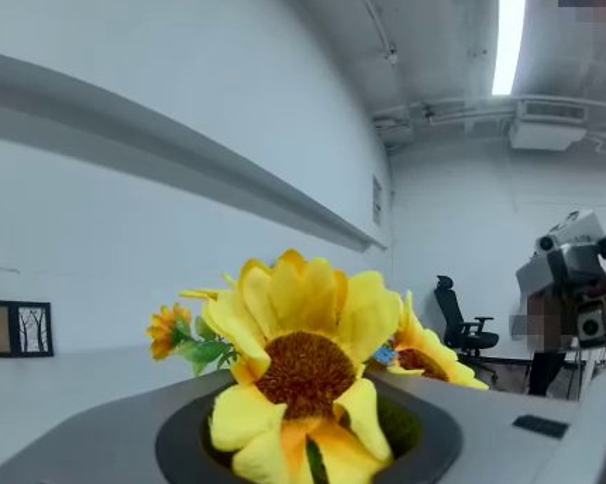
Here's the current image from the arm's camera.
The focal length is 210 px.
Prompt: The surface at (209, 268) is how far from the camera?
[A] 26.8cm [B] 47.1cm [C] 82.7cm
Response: [C] 82.7cm

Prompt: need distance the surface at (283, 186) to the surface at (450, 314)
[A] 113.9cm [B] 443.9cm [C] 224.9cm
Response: [C] 224.9cm

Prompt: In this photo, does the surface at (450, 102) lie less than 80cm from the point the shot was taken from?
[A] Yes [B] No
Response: [B] No

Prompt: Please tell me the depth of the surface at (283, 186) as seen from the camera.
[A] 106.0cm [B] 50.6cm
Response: [A] 106.0cm

